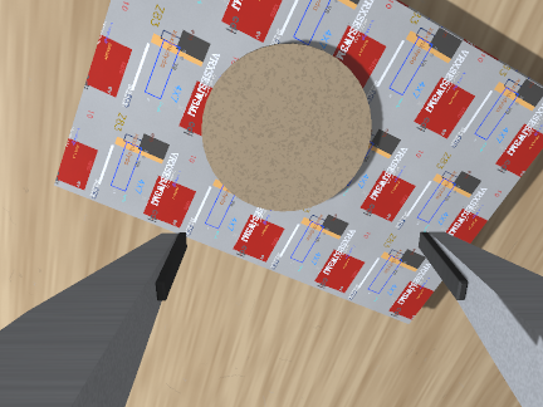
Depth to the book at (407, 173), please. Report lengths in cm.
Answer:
24.5 cm
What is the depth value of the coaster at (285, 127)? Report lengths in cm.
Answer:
22.7 cm
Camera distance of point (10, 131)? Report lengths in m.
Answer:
0.237 m
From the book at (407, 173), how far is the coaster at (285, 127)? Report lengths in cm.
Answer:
7.5 cm
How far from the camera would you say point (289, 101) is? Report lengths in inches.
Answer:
8.7 in
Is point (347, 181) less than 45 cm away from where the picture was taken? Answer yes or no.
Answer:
Yes
